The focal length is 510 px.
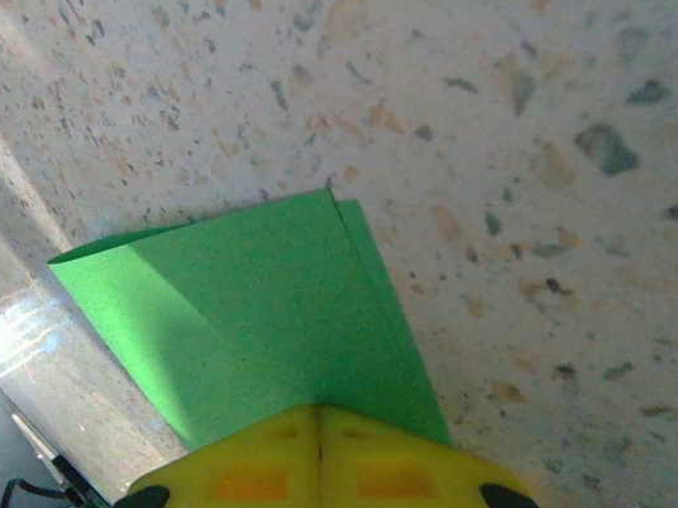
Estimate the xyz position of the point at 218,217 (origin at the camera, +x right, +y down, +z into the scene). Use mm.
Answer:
(-20, -6, 82)

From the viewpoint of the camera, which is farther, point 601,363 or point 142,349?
point 142,349

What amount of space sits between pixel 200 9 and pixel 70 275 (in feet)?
0.343

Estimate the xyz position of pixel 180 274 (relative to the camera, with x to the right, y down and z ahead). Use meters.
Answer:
(-0.033, 0.004, 0.105)

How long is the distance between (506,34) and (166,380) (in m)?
0.128

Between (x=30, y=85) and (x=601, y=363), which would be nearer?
(x=601, y=363)

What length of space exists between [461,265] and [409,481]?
0.116 feet

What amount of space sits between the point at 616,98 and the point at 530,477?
0.050 metres

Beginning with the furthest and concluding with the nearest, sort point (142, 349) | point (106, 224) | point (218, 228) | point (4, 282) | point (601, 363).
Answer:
1. point (4, 282)
2. point (142, 349)
3. point (106, 224)
4. point (218, 228)
5. point (601, 363)

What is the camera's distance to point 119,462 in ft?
0.919

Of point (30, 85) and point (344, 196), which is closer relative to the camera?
point (344, 196)

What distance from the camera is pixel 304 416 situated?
84 mm

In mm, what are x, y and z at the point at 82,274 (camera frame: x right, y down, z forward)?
(-70, 6, 135)

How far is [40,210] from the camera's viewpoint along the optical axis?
14.0cm

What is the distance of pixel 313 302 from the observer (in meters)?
0.082

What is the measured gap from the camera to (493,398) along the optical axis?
0.064 m

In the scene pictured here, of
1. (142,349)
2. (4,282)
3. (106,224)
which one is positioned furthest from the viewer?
(4,282)

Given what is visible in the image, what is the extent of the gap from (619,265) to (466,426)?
3.4 centimetres

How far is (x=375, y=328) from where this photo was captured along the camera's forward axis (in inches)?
2.88

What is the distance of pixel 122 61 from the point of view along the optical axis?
7.6cm

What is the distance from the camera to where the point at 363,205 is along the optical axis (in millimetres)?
60

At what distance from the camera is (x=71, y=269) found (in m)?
0.136

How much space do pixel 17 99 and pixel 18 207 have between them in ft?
0.183
